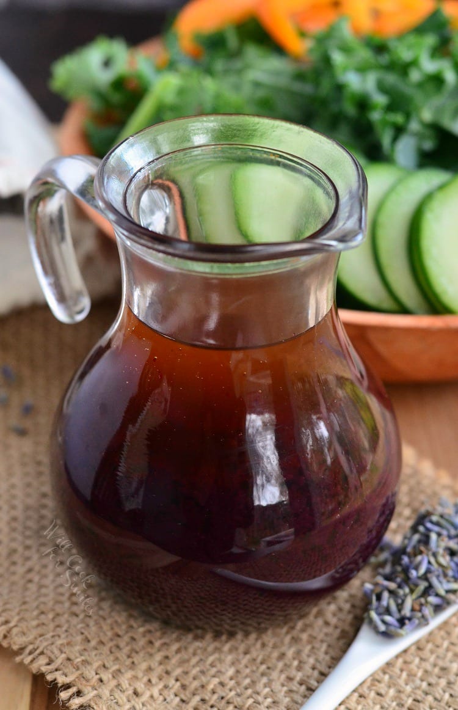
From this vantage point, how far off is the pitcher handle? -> The pitcher handle sits 31.8cm from the camera.
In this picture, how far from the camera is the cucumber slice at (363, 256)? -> The camera sees the cucumber slice at (363, 256) at a depth of 39.5cm.
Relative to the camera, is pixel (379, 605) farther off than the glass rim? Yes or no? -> Yes.
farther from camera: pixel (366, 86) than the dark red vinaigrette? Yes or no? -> Yes.
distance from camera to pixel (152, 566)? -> Measured from the camera, pixel (152, 566) is 28.4cm away.
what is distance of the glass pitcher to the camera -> The z-distance from the camera to the glass pitcher is 27.0cm.
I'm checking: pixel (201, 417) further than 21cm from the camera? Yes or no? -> Yes.
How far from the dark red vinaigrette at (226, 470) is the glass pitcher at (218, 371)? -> Between the glass pitcher at (218, 371) and the dark red vinaigrette at (226, 470), the distance is 2.2cm.
